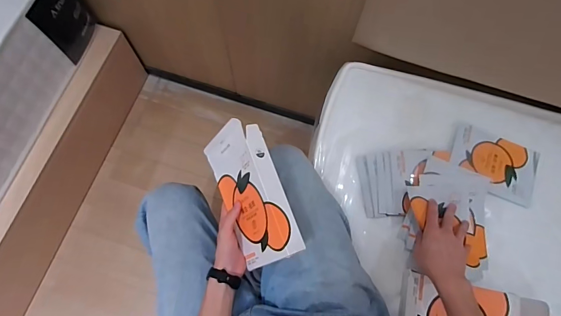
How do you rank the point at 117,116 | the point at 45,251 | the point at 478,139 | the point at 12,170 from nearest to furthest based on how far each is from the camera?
the point at 478,139, the point at 12,170, the point at 45,251, the point at 117,116

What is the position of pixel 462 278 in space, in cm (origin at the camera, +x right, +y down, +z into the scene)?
(27.9, 18.5, 53.1)

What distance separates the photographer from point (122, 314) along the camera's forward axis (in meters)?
1.11

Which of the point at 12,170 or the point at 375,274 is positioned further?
the point at 12,170

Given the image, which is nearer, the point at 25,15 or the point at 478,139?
the point at 478,139

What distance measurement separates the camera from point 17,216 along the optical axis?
36.29 inches

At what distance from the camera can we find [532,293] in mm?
661

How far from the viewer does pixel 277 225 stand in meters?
0.53

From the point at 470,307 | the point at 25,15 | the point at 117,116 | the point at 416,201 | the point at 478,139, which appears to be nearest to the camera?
the point at 470,307

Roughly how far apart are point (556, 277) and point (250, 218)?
0.60m

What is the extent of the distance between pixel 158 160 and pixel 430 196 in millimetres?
937

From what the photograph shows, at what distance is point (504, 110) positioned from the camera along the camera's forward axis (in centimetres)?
79.0

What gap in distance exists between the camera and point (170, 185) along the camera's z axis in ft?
2.27

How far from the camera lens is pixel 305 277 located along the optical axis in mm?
579

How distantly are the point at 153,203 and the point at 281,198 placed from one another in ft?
0.96

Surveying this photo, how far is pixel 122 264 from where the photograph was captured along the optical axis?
1160 mm

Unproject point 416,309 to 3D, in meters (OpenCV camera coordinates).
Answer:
(0.238, 0.266, 0.607)

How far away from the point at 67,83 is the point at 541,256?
1261 mm

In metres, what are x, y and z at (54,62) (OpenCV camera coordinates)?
(-0.622, -0.264, 0.951)

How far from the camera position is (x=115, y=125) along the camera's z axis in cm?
123.9

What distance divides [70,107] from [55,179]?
217mm

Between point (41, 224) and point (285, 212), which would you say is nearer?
point (285, 212)

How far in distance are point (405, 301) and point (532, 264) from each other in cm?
28.5
